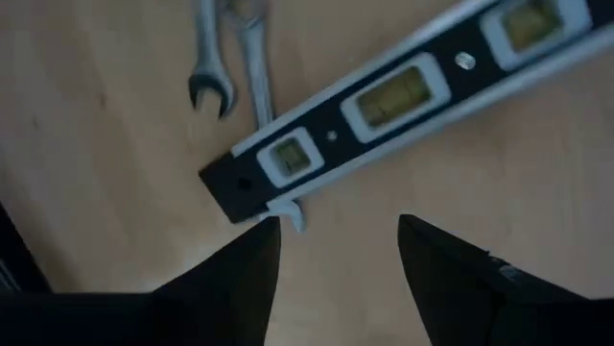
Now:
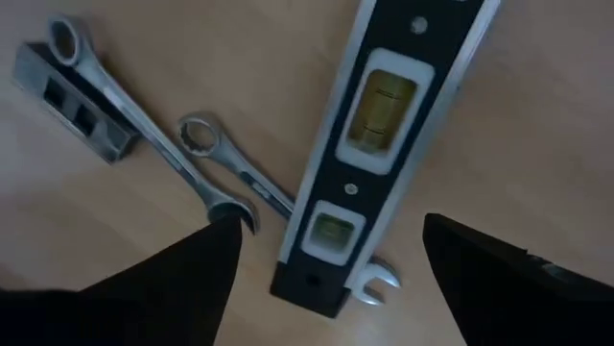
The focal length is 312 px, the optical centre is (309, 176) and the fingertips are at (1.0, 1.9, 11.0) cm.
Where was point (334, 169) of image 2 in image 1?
[330, 114]
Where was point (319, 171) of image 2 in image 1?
[319, 108]
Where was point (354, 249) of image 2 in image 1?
[297, 180]
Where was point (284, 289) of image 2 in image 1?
[212, 179]
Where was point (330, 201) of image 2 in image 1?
[309, 133]
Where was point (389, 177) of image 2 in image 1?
[363, 146]
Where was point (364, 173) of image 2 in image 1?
[349, 131]
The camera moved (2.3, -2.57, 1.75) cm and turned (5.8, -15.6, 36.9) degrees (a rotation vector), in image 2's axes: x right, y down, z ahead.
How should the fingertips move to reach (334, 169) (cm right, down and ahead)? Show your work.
In image 1: (330, 114)
Lens distortion: small
Corrected for the turn = (330, 114) rotated by (-5.8, 15.6, -36.9) degrees = (378, 116)
Shift in y = 116 − 169 = -53 px
Pixels from centre = 116 − 176 = -60 px
Depth = (focal length × move down − pixels from centre × move ahead) ÷ shift = (312 × (-2.57) − (-60) × 1.75) ÷ (-53) = (-801.84 − (-105)) ÷ (-53) = -696.84 ÷ (-53) = 13.1 cm
Right of the camera = (x − centre x) × depth ÷ focal length = (334 − 309) × 13.1 ÷ 312 = 1.0 cm
Down from the camera = (y − centre y) × depth ÷ focal length = (169 − 176) × 13.1 ÷ 312 = -0.3 cm
Offset = (right, down, depth) − fingertips = (1.0, -0.3, 13.1) − (1.0, 1.9, 11.0) = (0.0, -2.2, 2.1) cm
Between the fingers? no
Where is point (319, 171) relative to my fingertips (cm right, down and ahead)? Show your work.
In image 1: (319, 108)
Lens distortion: small
Corrected for the turn = (319, 108) rotated by (-5.8, 15.6, -36.9) degrees = (366, 118)
Shift in y = 118 − 171 = -53 px
Pixels from centre = 118 − 176 = -58 px
Depth = (focal length × move down − pixels from centre × move ahead) ÷ shift = (312 × (-2.57) − (-58) × 1.75) ÷ (-53) = (-801.84 − (-101.5)) ÷ (-53) = -700.34 ÷ (-53) = 13.2 cm
Right of the camera = (x − centre x) × depth ÷ focal length = (319 − 309) × 13.2 ÷ 312 = 0.4 cm
Down from the camera = (y − centre y) × depth ÷ focal length = (171 − 176) × 13.2 ÷ 312 = -0.2 cm
Offset = (right, down, depth) − fingertips = (0.4, -0.2, 13.2) − (1.0, 1.9, 11.0) = (-0.6, -2.1, 2.2) cm
Between the fingers? no
